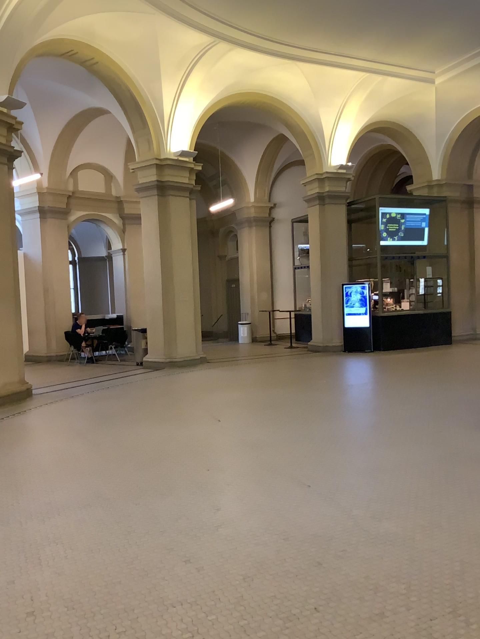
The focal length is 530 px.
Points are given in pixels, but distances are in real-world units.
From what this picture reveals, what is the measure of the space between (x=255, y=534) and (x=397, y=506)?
1111 millimetres

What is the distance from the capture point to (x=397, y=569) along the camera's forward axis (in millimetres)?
3023

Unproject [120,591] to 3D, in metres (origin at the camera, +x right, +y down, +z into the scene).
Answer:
(-0.65, 1.53, 2.92)

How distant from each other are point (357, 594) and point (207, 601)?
31.2 inches

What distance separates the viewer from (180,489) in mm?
4367

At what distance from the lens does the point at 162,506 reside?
4023 mm

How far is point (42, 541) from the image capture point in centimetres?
352

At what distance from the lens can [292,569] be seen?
3082mm

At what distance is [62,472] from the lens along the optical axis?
4.88 metres

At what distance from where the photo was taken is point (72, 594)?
2.90 meters

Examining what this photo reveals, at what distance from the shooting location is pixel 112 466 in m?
4.98

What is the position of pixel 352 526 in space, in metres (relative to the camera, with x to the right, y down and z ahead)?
(0.77, 1.45, 3.59)

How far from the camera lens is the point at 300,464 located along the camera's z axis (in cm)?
490

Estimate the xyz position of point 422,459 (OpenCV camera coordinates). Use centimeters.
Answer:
(168, 135, 488)
